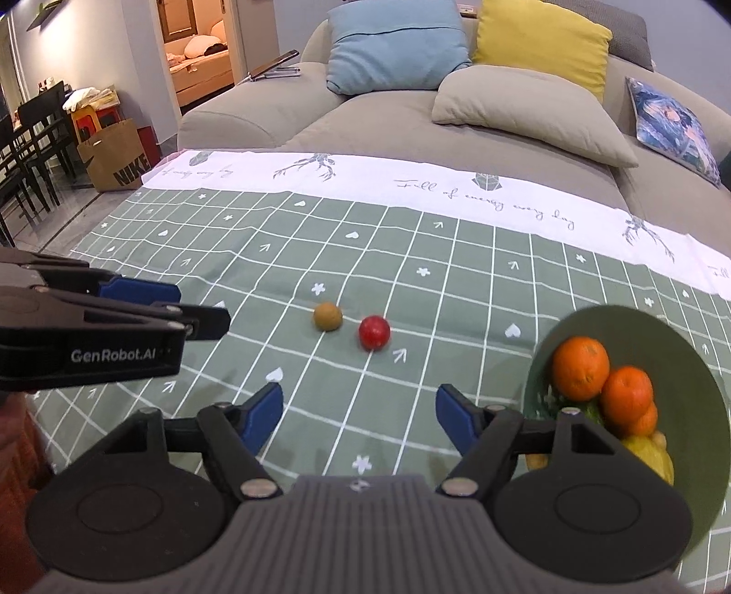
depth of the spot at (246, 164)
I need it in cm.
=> The distance between the lens and the spot at (246, 164) is 57.1cm.
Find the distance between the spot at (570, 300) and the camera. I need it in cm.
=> The spot at (570, 300) sits 31.3cm from the camera.
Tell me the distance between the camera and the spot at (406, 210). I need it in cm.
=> The depth of the spot at (406, 210) is 43.2cm.
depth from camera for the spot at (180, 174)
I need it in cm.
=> The spot at (180, 174) has a depth from the camera of 57.7cm.
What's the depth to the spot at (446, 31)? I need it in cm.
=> The estimated depth of the spot at (446, 31) from the camera is 74.9cm.
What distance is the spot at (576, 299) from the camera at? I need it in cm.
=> The depth at the spot at (576, 299) is 31.3cm.
